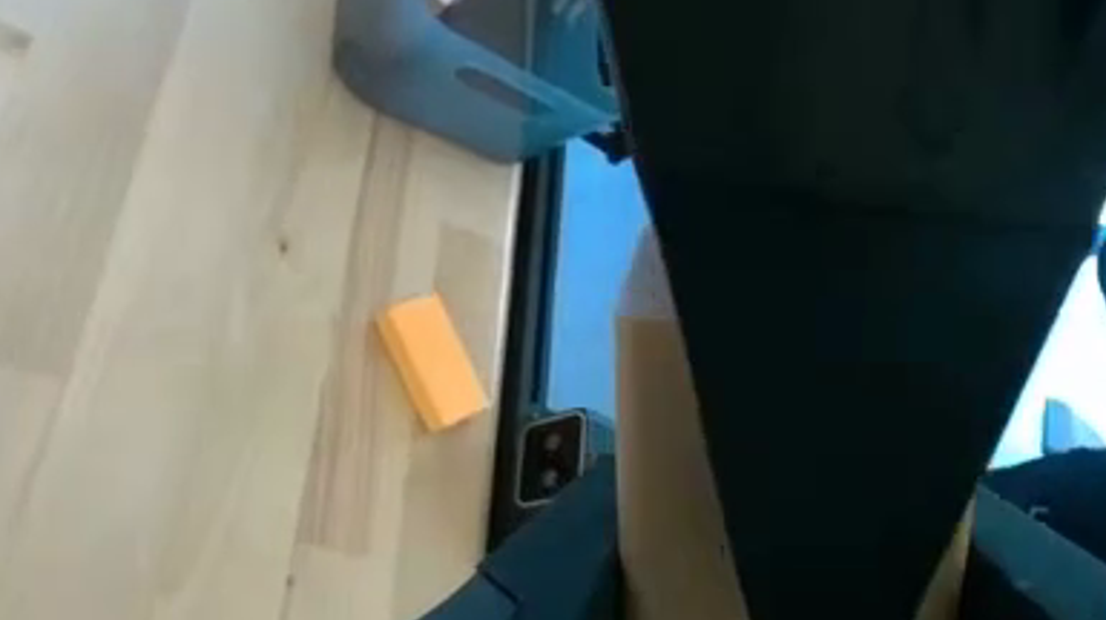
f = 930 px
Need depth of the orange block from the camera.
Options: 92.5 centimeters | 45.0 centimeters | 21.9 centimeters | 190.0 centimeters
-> 45.0 centimeters
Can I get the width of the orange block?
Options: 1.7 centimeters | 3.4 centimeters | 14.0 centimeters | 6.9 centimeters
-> 3.4 centimeters
